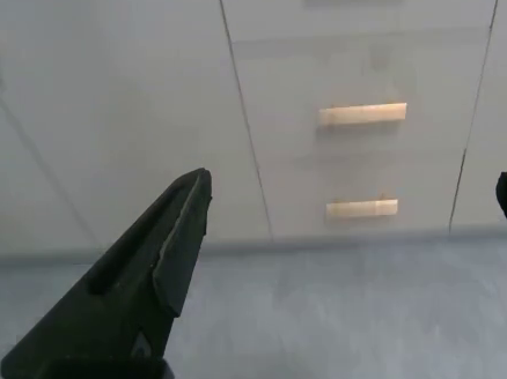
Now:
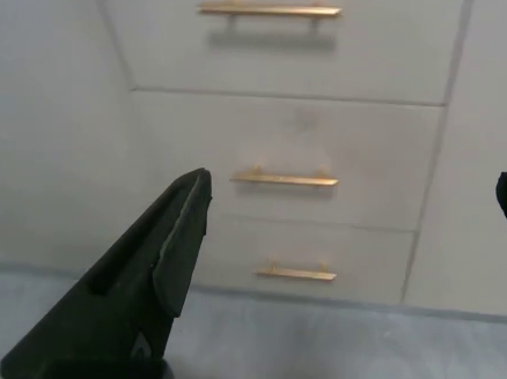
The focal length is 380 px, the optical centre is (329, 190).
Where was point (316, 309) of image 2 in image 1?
[371, 249]
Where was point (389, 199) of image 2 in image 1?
[442, 122]
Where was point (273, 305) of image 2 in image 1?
[333, 253]
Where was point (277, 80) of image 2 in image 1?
[359, 28]
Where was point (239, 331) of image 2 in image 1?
[310, 277]
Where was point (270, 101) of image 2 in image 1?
[352, 47]
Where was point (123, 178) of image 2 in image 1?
[216, 140]
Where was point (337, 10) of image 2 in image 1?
out of view
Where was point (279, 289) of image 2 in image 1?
[345, 229]
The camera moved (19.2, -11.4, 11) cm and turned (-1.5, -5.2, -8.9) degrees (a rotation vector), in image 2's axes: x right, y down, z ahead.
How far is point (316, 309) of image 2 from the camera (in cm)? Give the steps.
Match in image 1: (371, 249)
Lens distortion: small
Corrected for the turn = (371, 249) rotated by (1.5, 5.2, 8.9) degrees = (397, 248)
Disparity in x = 397 - 316 = 81 px
Pixels from centre = 397 - 329 = 68 px
Depth = (focal length · move right - pixels from centre · move ahead) / disparity = (380 · 19.2 - 68 · 11) / 81 = (7296 - 748) / 81 = 6548 / 81 = 80.8 cm
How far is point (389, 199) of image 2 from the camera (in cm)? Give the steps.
Match in image 1: (442, 122)
Lens distortion: small
Corrected for the turn = (442, 122) rotated by (1.5, 5.2, 8.9) degrees = (492, 131)
Disparity in x = 492 - 389 = 103 px
Pixels from centre = 492 - 329 = 163 px
Depth = (focal length · move right - pixels from centre · move ahead) / disparity = (380 · 19.2 - 163 · 11) / 103 = (7296 - 1793) / 103 = 5503 / 103 = 53.4 cm
